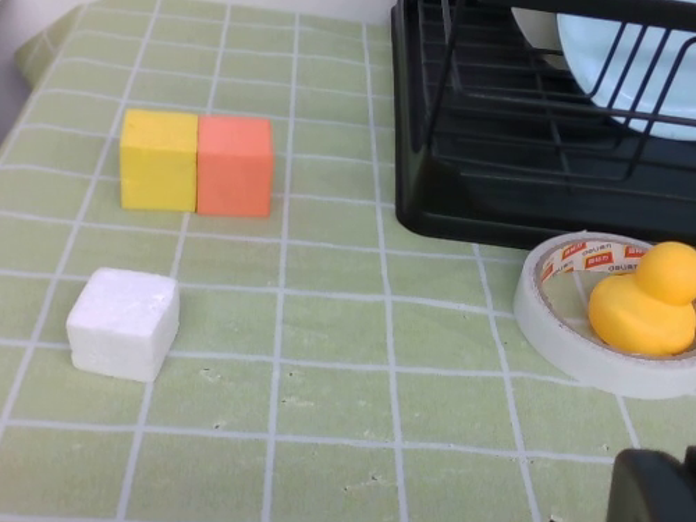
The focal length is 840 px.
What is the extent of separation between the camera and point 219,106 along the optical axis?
0.54 meters

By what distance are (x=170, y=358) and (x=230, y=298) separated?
48mm

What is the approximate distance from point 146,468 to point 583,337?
195 millimetres

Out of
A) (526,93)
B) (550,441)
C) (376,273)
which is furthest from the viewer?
(526,93)

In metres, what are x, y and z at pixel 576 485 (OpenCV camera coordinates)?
(0.091, 0.089, 0.332)

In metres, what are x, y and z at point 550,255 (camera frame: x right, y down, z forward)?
(0.103, -0.003, 0.430)

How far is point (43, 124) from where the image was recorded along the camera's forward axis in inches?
19.52

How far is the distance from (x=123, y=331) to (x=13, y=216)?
0.13m

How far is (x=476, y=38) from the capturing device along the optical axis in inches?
23.86

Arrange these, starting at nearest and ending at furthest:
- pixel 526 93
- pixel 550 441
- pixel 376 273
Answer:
pixel 550 441
pixel 376 273
pixel 526 93

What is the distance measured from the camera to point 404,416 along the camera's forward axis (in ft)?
1.14

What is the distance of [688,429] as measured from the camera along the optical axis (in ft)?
1.20

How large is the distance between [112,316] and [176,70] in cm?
28.1

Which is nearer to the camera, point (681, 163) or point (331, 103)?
point (681, 163)

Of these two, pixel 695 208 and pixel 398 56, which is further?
pixel 398 56

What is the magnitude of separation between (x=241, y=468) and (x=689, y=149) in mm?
354

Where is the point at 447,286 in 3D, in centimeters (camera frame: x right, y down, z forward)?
(5.0, 1.3, 42.3)

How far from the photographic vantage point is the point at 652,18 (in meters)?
0.38

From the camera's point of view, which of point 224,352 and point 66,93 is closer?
point 224,352

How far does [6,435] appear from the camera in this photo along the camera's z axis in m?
0.32

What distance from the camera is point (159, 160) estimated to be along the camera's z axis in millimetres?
423

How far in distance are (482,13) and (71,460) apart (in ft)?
1.53

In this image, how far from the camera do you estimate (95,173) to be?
18.24 inches
